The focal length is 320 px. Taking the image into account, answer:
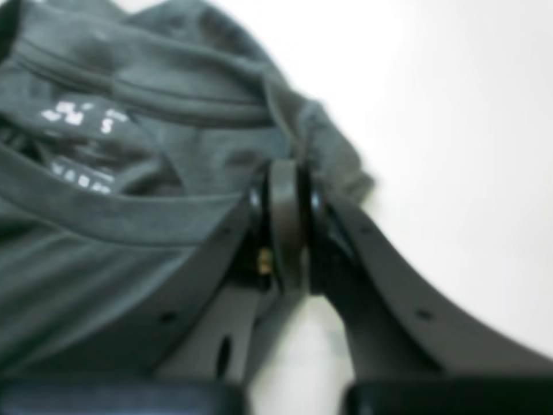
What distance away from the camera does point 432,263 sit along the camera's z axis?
14.5 centimetres

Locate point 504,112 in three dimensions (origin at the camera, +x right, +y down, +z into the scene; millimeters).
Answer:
(101, -42, 132)

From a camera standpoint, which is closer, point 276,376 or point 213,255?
point 213,255

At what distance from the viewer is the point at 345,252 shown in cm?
8.0

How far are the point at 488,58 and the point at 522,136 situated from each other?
0.038 meters

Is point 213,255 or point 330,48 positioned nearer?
point 213,255

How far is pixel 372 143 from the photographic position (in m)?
0.146

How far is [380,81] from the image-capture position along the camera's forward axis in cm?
14.3

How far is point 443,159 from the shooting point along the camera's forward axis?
140mm

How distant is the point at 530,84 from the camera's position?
0.423 ft

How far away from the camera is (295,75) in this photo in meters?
0.151

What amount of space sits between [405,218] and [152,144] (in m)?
0.125

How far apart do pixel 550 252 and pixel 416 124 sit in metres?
0.084

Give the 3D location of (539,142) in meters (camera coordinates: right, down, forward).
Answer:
(0.116, -0.029, 0.130)

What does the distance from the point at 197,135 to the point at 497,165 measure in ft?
0.457

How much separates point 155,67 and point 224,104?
0.040m

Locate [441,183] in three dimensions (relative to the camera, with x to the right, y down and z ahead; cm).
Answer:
(7.7, -1.1, 14.1)

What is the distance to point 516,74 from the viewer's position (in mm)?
130

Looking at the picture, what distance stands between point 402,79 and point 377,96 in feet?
0.044

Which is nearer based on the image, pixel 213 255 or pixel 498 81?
pixel 213 255

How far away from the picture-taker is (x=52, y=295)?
15.6cm
